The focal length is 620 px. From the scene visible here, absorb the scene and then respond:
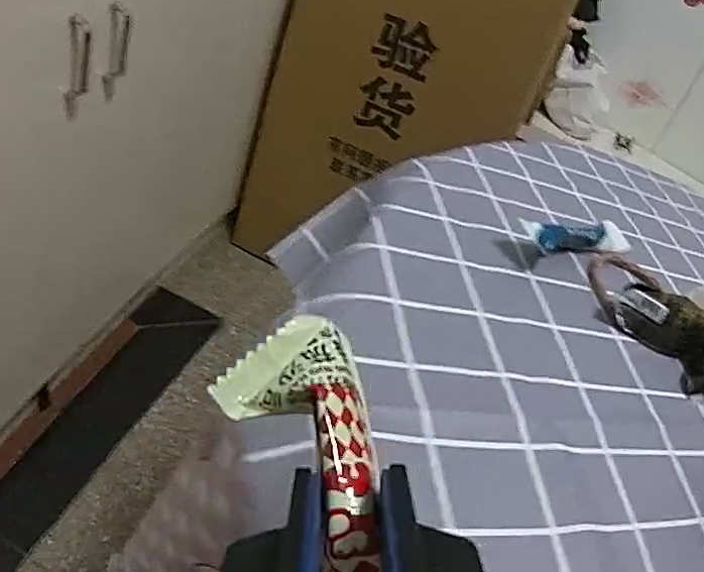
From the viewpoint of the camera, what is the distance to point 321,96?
1108 mm

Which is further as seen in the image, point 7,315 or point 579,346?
point 7,315

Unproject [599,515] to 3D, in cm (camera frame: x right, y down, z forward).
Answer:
(8.7, 7.9, 19.5)

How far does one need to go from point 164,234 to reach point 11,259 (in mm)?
407

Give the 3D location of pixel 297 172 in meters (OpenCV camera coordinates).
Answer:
(-0.108, -0.226, 1.213)

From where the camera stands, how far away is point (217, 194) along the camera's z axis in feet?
3.981

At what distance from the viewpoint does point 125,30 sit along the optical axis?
0.667 m

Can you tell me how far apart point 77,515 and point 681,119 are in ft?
5.609

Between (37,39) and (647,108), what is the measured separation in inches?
60.62

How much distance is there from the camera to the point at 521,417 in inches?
8.63

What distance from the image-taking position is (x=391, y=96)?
1.063m

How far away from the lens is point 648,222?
15.69 inches

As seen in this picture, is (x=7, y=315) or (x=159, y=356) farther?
(x=159, y=356)

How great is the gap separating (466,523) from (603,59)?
1645 mm

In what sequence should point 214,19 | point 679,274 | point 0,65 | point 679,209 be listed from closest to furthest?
point 679,274 < point 679,209 < point 0,65 < point 214,19

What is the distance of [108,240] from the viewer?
88.7cm

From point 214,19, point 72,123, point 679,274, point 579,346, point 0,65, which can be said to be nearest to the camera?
point 579,346

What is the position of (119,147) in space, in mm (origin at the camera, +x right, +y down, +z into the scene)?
(-314, -191, 791)

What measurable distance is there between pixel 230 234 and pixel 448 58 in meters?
0.641

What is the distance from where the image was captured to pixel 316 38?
105.2 cm

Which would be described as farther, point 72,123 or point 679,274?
point 72,123

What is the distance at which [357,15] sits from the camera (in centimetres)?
100.2

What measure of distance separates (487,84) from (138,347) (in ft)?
2.518
